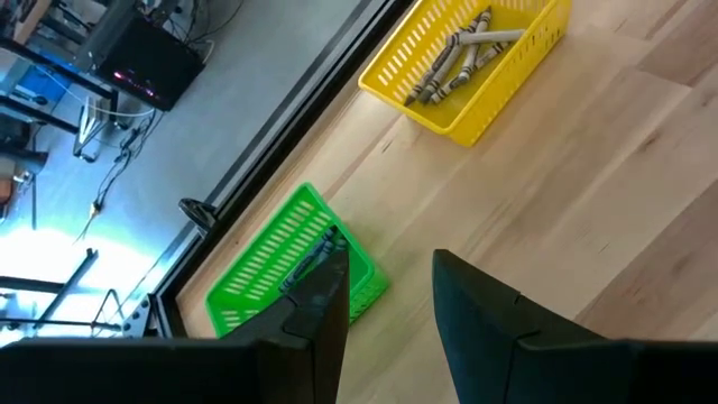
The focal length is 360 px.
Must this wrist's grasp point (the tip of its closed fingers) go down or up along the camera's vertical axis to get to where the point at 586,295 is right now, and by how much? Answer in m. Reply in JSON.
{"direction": "down", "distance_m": 0.039}

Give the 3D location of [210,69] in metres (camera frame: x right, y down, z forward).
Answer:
(-1.073, -0.967, 2.569)

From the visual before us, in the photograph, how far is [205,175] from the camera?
2.16 meters

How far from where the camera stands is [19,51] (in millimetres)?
2452

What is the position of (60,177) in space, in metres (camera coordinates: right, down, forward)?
(-2.941, -0.265, 3.507)

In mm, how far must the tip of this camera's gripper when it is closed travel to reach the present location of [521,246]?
184

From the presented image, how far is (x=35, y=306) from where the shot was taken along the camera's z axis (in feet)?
9.00

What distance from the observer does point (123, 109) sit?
9.886ft

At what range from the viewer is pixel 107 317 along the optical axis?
224.0cm

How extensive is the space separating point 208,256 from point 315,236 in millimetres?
177

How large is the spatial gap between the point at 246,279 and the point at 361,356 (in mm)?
132

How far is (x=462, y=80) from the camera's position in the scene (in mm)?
309

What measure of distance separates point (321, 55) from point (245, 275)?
180.5cm

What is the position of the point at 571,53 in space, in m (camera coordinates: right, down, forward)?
(0.167, -0.121, 0.286)

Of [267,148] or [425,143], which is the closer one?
[425,143]

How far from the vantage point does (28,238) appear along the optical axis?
3416 millimetres

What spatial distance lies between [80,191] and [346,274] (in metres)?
3.90

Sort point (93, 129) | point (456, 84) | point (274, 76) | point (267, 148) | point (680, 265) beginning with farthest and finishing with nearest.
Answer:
point (93, 129)
point (274, 76)
point (267, 148)
point (456, 84)
point (680, 265)

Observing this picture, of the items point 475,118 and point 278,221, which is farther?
point 278,221

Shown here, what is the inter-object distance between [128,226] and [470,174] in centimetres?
276.9

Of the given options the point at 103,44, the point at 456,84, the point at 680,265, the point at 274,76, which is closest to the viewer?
the point at 680,265

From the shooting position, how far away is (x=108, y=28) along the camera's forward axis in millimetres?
2335

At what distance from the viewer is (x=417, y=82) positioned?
13.73 inches

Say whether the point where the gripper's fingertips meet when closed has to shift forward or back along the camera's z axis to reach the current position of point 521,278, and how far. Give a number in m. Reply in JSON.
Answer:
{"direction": "forward", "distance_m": 0.144}

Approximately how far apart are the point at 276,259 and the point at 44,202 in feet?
14.37

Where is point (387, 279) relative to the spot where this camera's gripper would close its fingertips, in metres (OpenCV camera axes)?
(0.012, 0.044, 0.195)

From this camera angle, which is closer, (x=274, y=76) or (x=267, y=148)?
(x=267, y=148)
